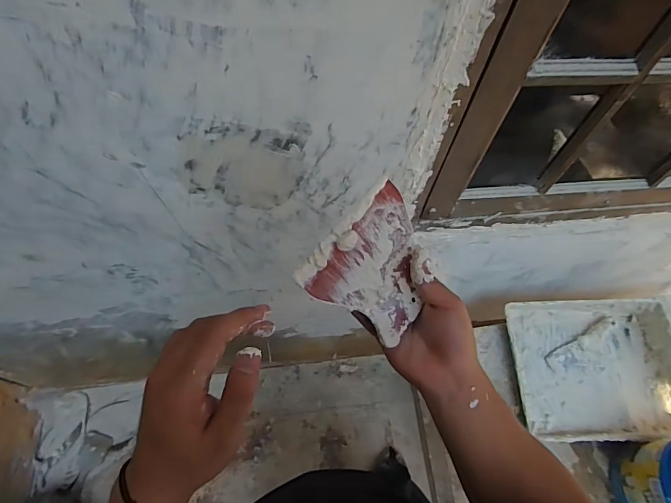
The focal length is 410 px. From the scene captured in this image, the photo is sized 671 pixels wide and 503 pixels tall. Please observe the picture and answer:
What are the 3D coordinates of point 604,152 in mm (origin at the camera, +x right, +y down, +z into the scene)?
(815, -297, 1224)

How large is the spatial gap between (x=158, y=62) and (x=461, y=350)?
0.371 meters

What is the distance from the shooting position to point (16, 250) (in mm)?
607

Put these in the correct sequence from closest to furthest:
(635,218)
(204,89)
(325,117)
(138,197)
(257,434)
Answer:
(204,89)
(325,117)
(138,197)
(635,218)
(257,434)

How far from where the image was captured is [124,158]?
0.477 metres

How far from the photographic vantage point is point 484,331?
89.9cm

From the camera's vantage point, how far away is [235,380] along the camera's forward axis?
24.6 centimetres

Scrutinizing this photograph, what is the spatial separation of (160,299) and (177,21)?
589 mm

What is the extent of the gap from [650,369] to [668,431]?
13.0 centimetres

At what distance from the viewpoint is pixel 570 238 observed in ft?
2.752

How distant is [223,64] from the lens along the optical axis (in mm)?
393

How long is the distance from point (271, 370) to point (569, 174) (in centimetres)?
108.5

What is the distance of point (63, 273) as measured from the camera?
67.5 cm

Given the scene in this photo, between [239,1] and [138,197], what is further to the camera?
[138,197]

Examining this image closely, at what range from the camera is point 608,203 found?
2.376 ft

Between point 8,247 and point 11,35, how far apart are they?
371 millimetres

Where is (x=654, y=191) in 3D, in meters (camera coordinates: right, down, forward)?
(0.553, -0.102, 0.698)

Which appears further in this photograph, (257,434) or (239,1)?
(257,434)

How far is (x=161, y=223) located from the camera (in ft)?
1.948

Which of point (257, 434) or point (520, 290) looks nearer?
point (520, 290)

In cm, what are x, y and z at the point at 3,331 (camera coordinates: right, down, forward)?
(-66.8, 16.3, 82.6)

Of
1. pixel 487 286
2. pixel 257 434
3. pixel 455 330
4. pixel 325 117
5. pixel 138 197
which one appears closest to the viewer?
pixel 455 330

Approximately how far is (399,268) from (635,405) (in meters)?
0.835
